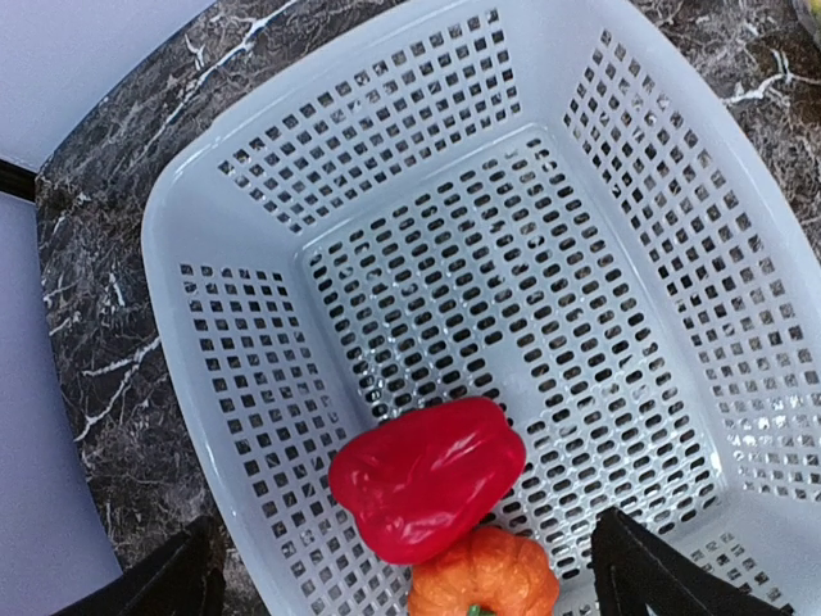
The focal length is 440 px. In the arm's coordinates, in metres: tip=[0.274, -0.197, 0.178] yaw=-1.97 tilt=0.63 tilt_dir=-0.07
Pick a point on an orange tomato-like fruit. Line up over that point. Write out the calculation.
Orange tomato-like fruit: at (497, 571)
Where the gripper would land: (459, 467)
Gap right in the picture ≈ 0.018 m
Gap up in the picture ≈ -0.054 m
Picture right, in the arm's axes = (cos(yaw), sin(yaw)) = (cos(-1.97), sin(-1.97)) = (-0.389, -0.921)
Picture up, in the arm's axes = (-sin(yaw), cos(yaw)) = (0.921, -0.389)
Move = gap right × picture right + gap up × picture up = 0.018 × (-0.389, -0.921) + (-0.054) × (0.921, -0.389) = (-0.057, 0.004) m
New position = tip + move = (0.274, -0.197) + (-0.057, 0.004) = (0.217, -0.193) m
Length of the move = √((-0.057)² + 0.004²) = 0.057 m
Already lined up (within 0.02 m)? 0.057 ≥ 0.02, so no
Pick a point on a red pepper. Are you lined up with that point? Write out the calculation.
Red pepper: at (420, 478)
Where the gripper would land: (459, 467)
Gap right in the picture ≈ -0.017 m
Gap up in the picture ≈ -0.004 m
Picture right, in the arm's axes = (cos(yaw), sin(yaw)) = (cos(-1.97), sin(-1.97)) = (-0.389, -0.921)
Picture up, in the arm's axes = (-sin(yaw), cos(yaw)) = (0.921, -0.389)
Move = gap right × picture right + gap up × picture up = -0.017 × (-0.389, -0.921) + (-0.004) × (0.921, -0.389) = (0.003, 0.017) m
New position = tip + move = (0.274, -0.197) + (0.003, 0.017) = (0.277, -0.180) m
Length of the move = √(0.003² + 0.017²) = 0.017 m
Lined up (within 0.02 m)? 0.017 < 0.02, so yes
